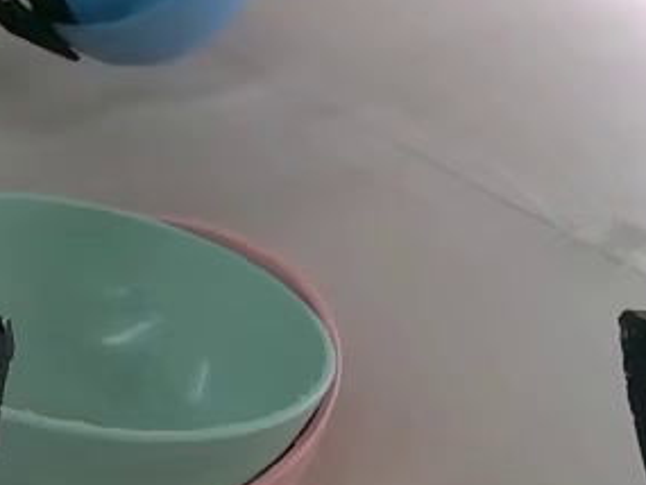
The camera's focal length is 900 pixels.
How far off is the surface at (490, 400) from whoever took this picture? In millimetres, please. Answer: 304 mm.
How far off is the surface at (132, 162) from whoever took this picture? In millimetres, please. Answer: 413 mm.
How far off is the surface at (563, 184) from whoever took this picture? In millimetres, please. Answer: 433 mm.
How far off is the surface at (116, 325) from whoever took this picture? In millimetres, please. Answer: 290 mm.
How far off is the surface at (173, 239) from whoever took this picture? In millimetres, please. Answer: 289 mm.
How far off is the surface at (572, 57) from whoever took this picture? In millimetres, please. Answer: 568 mm.
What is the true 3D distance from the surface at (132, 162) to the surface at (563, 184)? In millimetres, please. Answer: 202 mm.
